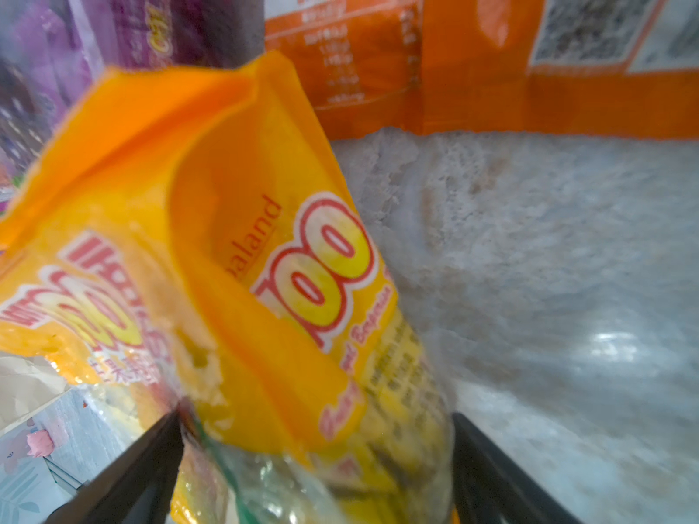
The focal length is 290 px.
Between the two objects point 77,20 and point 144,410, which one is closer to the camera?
point 77,20

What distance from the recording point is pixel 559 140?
8.5 centimetres

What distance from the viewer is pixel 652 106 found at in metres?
0.069

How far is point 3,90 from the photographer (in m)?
0.080

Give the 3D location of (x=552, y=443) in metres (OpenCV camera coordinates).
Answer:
(0.068, 0.058, 0.109)

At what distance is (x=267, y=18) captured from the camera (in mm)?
74

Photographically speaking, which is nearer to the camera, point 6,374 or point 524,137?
point 524,137

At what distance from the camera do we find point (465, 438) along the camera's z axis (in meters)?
0.090

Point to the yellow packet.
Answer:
[233, 271]

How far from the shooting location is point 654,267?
86mm

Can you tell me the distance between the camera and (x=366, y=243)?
6.6 centimetres

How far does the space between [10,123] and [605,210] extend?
7.30 inches

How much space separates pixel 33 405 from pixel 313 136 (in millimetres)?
327

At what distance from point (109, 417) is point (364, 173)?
0.135 metres

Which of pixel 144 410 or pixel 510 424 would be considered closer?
pixel 144 410

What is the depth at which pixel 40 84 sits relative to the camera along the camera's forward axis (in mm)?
76

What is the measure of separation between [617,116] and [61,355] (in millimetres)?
176

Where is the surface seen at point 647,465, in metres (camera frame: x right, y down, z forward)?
(0.088, 0.057, 0.100)
